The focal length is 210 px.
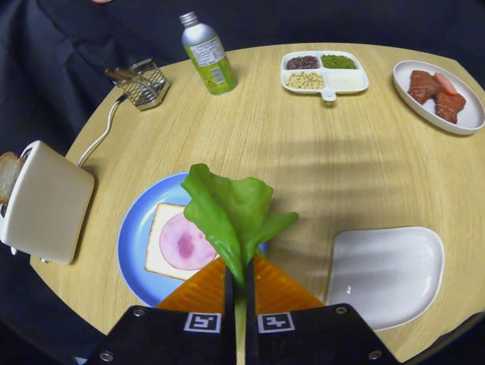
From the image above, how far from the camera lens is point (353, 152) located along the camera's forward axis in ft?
0.838

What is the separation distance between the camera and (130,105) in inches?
19.78

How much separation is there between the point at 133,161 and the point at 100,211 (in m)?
0.130

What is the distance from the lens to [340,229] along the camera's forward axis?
21.7 centimetres

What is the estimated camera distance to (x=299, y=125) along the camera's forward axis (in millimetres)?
303

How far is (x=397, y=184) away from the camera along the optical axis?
0.214m

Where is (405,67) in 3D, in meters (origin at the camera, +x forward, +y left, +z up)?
(0.263, -0.319, 0.246)

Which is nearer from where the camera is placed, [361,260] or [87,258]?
[361,260]

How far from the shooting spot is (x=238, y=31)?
0.488m

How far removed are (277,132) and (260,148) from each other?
0.126 ft

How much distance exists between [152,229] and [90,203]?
0.725ft

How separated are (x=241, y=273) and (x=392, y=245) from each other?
0.173 m

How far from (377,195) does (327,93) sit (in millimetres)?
187

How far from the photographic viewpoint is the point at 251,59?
1.438 feet

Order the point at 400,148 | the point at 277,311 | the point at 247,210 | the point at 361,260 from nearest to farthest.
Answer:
the point at 277,311 < the point at 247,210 < the point at 361,260 < the point at 400,148

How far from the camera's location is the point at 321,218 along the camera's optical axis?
9.06 inches

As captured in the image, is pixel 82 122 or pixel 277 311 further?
pixel 82 122

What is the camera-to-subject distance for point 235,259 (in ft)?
0.420

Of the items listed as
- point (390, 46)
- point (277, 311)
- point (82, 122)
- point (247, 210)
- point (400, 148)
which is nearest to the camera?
point (277, 311)

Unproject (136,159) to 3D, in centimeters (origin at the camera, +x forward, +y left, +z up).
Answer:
(37.7, 20.5, 5.0)

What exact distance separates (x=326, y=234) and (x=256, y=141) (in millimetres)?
180

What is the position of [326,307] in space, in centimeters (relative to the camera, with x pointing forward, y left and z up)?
(7.1, -3.6, -6.1)

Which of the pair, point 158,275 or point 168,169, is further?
point 168,169
